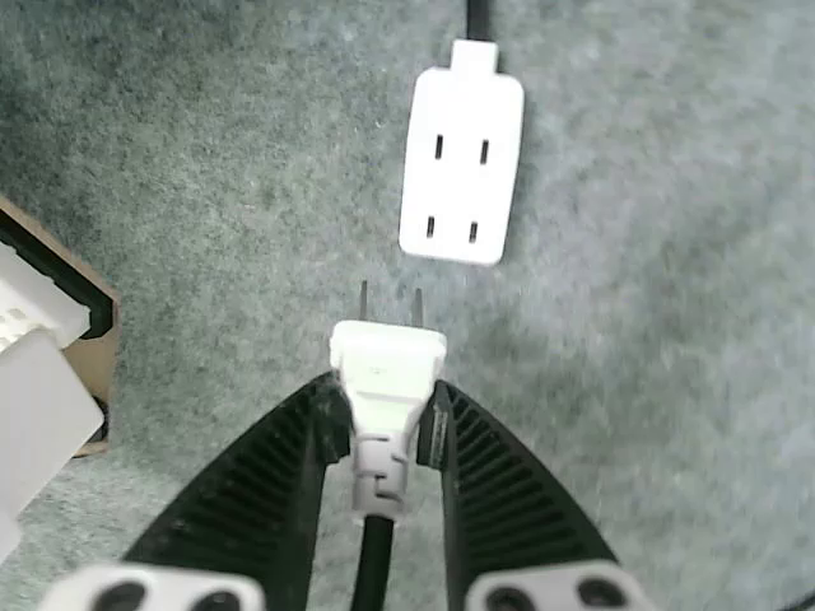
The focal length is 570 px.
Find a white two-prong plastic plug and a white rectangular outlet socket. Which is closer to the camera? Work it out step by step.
White two-prong plastic plug: pixel (389, 357), depth ≈ 11.9 cm
White rectangular outlet socket: pixel (461, 166), depth ≈ 15.3 cm
Depths: 11.9 < 15.3
Answer: white two-prong plastic plug
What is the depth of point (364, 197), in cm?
18.0
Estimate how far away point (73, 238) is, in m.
0.20
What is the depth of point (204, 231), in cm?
19.2
